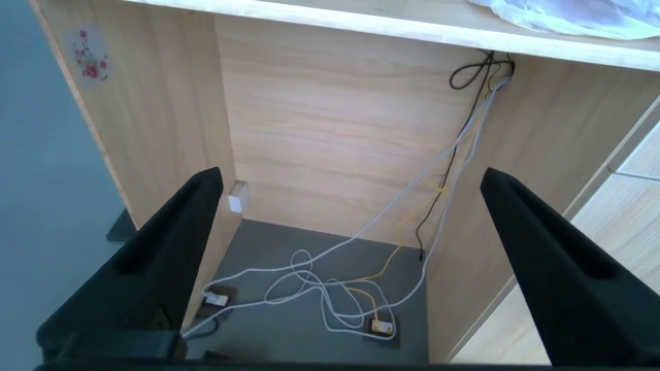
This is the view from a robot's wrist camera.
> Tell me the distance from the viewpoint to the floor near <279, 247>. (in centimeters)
about 130.1 cm
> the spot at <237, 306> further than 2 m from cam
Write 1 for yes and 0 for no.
0
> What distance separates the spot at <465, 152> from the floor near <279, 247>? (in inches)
about 28.9 in
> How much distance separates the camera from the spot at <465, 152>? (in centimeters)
about 99.5 cm
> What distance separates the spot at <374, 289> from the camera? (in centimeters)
about 120.5 cm
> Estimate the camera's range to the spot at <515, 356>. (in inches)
about 32.8 in
